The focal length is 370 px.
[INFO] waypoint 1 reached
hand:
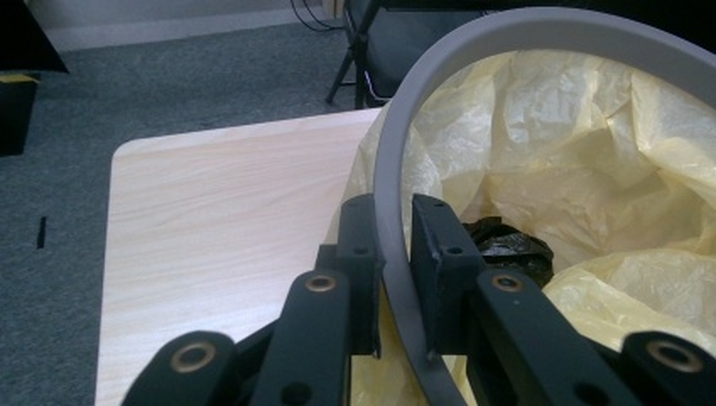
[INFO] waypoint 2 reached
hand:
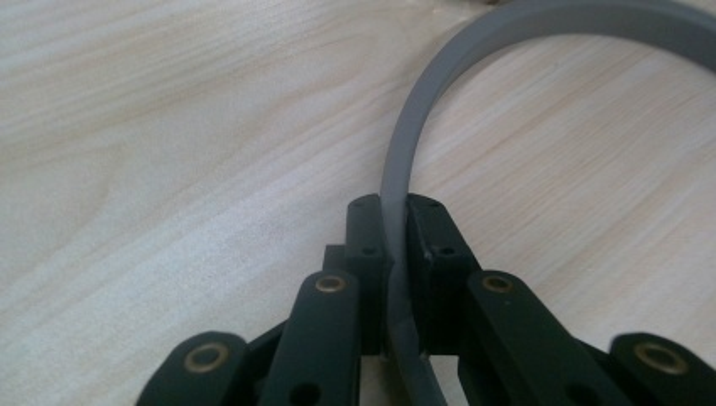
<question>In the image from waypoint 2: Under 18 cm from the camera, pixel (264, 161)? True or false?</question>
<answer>true</answer>
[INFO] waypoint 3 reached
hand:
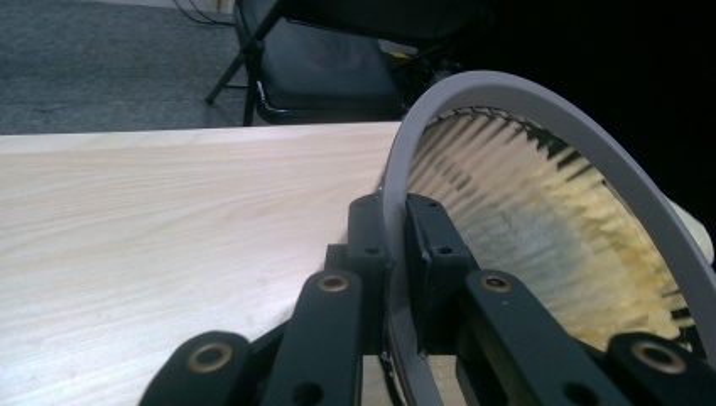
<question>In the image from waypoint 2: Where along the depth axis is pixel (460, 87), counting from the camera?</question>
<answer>About 13.9 cm.</answer>
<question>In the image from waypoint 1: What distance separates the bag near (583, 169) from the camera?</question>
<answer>Its depth is about 22.0 cm.</answer>
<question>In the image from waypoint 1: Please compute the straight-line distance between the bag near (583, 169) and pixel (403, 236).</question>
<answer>approx 17.7 cm</answer>
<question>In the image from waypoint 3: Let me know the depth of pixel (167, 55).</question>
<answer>It's 121.6 cm away.</answer>
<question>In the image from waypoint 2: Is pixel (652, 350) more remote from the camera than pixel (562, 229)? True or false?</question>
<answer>false</answer>
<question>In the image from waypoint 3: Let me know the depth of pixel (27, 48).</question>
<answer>I'd estimate 103.4 cm.</answer>
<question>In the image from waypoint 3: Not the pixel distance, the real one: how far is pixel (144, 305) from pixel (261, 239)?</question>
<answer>It comes to 11.6 cm.</answer>
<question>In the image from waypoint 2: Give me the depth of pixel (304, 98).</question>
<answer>Somewhere near 12.8 cm.</answer>
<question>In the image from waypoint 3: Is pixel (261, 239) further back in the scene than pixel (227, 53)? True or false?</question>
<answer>false</answer>
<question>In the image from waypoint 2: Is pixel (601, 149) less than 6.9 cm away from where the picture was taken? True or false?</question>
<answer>false</answer>
